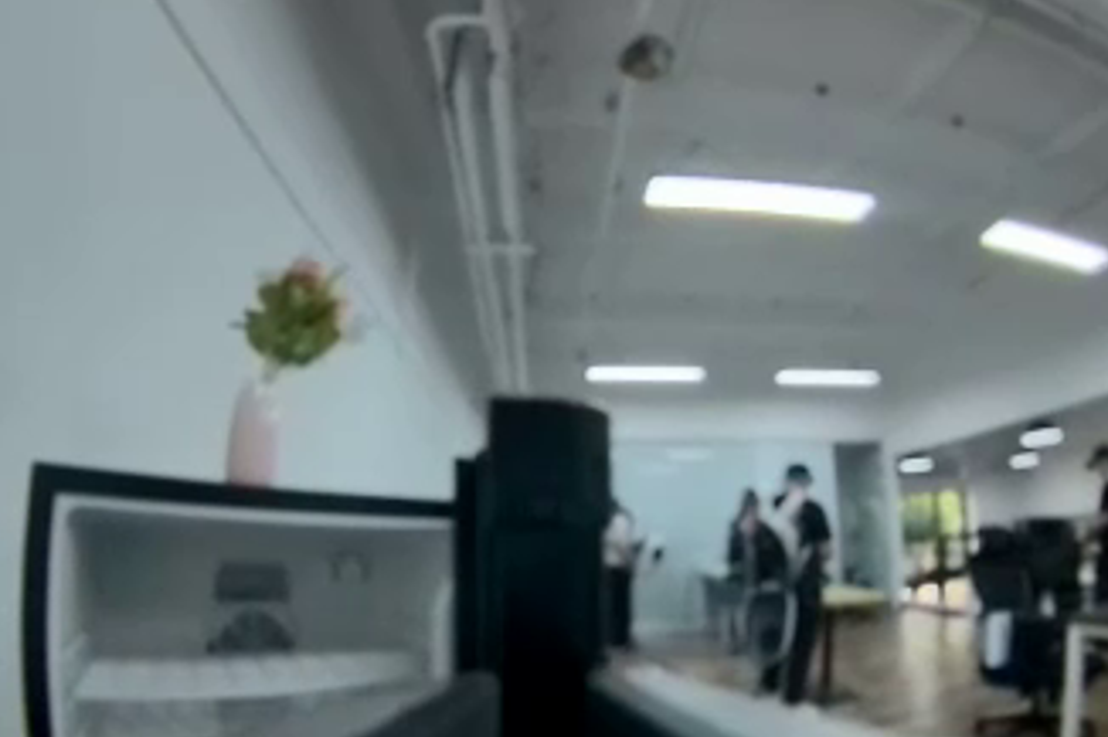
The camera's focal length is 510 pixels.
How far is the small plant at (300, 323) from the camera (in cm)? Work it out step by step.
Actual span: about 10.4 cm
Edges: (279, 276), (316, 357)
Apparent span = sqrt((316 - 279)^2 + (357 - 276)^2) = 89 px
Distance from the camera = focal length * actual span / apparent span = 510 * 10.4 / 89 = 59.6 cm
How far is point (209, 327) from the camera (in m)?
1.013
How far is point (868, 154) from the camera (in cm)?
286.6
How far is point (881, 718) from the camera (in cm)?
240.8
